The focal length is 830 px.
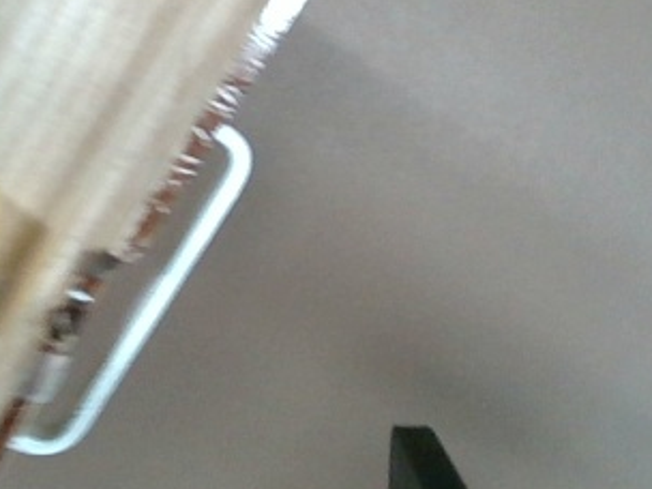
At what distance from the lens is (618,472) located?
67.2cm

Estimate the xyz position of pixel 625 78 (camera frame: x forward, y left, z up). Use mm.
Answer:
(569, -193, 110)

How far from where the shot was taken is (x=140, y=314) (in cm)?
51.3

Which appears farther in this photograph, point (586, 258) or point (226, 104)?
point (586, 258)

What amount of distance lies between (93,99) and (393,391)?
12.78 inches

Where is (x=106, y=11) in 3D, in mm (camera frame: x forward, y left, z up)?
(334, 92, 98)

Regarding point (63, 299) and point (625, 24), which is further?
point (625, 24)

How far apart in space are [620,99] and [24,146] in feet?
1.310

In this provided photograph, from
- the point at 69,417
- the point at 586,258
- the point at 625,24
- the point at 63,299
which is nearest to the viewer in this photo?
the point at 63,299

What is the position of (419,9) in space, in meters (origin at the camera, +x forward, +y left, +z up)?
(0.509, -0.056, 0.144)

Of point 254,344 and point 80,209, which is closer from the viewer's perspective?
point 80,209

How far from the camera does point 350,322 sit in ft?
1.844

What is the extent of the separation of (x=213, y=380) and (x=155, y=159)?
0.268 meters

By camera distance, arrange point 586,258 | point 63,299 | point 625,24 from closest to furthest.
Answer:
1. point 63,299
2. point 625,24
3. point 586,258

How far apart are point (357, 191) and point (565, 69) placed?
0.514 feet

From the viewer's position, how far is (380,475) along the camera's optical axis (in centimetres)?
60.6

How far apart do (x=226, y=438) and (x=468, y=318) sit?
181 millimetres

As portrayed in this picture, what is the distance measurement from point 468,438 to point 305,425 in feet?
0.399

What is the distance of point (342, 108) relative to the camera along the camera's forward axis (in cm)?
51.4

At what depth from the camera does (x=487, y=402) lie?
2.019 feet

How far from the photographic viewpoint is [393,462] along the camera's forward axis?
15.5cm

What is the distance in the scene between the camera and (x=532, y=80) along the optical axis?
54.9 cm

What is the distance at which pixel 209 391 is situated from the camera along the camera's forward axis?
545mm
